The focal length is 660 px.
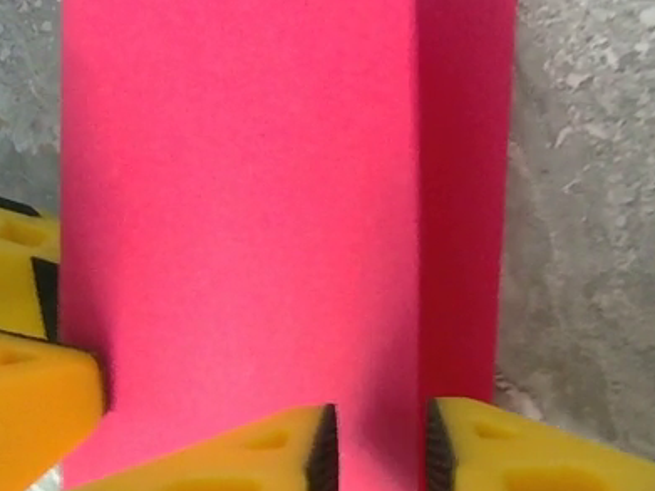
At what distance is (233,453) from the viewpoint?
7.8 centimetres

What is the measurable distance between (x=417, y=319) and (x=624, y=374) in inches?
1.23

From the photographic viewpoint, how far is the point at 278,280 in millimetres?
111

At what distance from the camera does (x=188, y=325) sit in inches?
4.85

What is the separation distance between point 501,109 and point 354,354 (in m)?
0.045

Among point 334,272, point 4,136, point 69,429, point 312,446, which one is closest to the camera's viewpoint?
point 312,446

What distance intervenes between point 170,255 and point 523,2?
0.076 meters

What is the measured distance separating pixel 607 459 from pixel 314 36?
0.234 feet

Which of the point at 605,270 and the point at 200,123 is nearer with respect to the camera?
the point at 605,270

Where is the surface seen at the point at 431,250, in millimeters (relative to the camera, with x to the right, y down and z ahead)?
(17, 1, 106)

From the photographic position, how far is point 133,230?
0.128m

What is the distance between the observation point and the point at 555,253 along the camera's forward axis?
9.9 cm

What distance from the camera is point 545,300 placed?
10.1cm

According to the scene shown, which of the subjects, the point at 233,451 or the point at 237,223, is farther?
the point at 237,223

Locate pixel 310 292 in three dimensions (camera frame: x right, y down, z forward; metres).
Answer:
(-0.003, 0.007, 0.108)

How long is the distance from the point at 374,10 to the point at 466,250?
0.040 metres

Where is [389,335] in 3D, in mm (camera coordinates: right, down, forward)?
(10, 14, 101)

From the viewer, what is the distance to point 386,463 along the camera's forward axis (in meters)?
0.105

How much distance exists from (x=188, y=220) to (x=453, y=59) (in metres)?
0.055

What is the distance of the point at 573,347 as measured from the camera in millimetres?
99

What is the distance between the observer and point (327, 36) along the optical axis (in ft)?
0.326

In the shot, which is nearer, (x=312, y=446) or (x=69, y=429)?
(x=312, y=446)

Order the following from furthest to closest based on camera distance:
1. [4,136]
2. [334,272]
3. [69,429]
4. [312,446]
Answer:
[4,136], [69,429], [334,272], [312,446]
